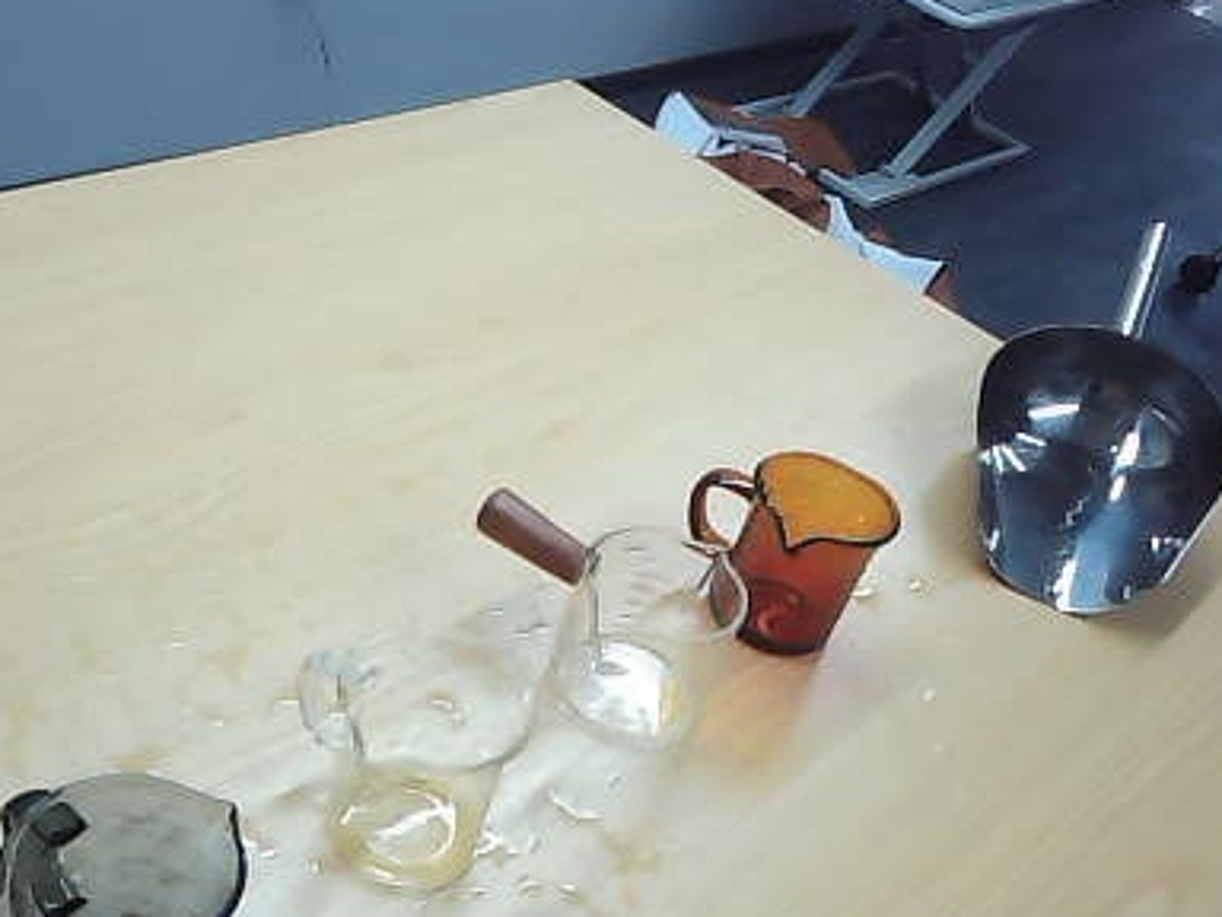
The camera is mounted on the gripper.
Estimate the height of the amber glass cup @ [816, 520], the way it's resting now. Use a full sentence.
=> The amber glass cup @ [816, 520] rises 62 mm from the table.
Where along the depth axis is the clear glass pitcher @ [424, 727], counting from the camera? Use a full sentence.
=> The camera is separated from the clear glass pitcher @ [424, 727] by 503 mm.
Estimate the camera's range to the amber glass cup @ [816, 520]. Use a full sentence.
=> Relative to the camera, the amber glass cup @ [816, 520] sits at a depth of 548 mm.
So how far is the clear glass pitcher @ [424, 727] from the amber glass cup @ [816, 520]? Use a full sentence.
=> The segment joining the clear glass pitcher @ [424, 727] and the amber glass cup @ [816, 520] has a length of 170 mm.
